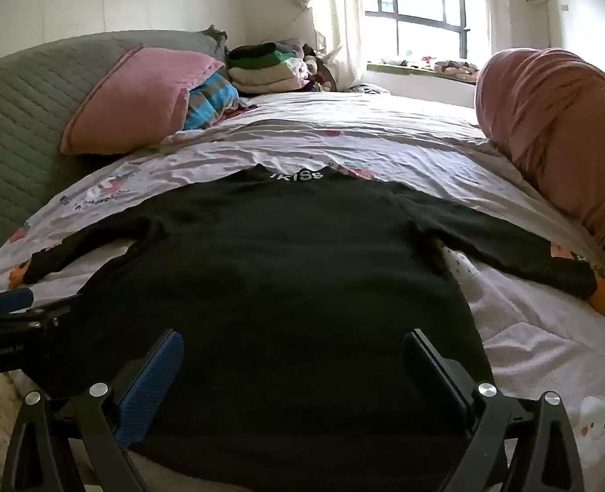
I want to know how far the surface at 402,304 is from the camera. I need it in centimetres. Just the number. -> 23.0
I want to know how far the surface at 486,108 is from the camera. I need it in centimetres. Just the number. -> 50.2
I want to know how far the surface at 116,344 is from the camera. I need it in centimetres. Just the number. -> 19.5
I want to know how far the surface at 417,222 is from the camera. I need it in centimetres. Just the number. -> 32.7
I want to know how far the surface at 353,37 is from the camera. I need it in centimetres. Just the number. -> 195.5
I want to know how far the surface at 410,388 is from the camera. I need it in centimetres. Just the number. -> 16.3
